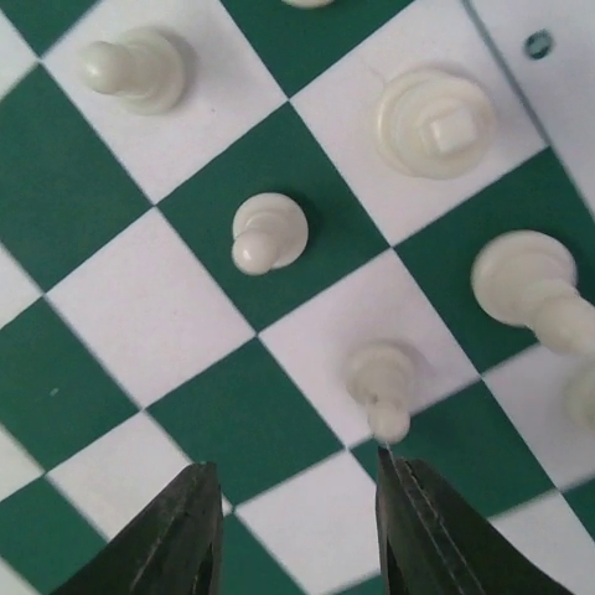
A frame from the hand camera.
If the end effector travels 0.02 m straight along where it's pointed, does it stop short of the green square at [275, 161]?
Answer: Yes
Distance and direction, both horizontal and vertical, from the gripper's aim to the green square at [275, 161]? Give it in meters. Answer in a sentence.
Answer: Slide 0.008 m left and 0.050 m up.
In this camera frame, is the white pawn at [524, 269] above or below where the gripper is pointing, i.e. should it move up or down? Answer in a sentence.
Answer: Shift up, then it points at the white pawn at [524, 269].
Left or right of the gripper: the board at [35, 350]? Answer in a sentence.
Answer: The answer is left.
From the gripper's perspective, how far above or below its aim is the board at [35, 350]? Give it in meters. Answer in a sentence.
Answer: Move 0.004 m up.
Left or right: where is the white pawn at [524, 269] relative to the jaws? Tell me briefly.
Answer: Right, as far as I can tell.
